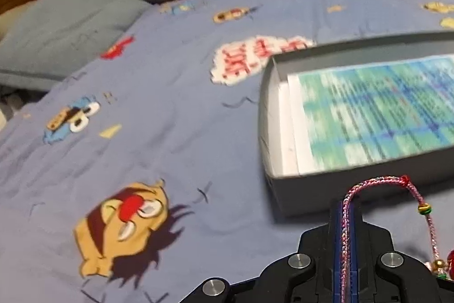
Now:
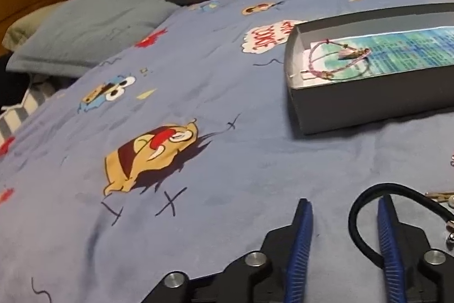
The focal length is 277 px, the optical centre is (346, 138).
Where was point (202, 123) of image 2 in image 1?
[170, 187]
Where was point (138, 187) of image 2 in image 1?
[116, 278]
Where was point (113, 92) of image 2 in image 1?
[78, 122]
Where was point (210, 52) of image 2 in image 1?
[177, 77]
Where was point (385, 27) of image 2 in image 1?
[369, 58]
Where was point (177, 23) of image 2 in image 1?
[146, 28]
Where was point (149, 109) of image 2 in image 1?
[113, 155]
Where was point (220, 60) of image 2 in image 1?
[187, 90]
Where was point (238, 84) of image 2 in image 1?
[207, 132]
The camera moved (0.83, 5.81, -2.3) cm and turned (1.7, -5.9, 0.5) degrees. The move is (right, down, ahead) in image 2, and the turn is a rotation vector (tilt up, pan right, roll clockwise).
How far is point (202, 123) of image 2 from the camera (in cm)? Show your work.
In image 1: (170, 187)
Lens distortion: too large to triangulate
Depth ≈ 21.7 cm
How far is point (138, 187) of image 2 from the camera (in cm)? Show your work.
In image 1: (116, 278)
Lens distortion: too large to triangulate
Depth ≈ 14.6 cm
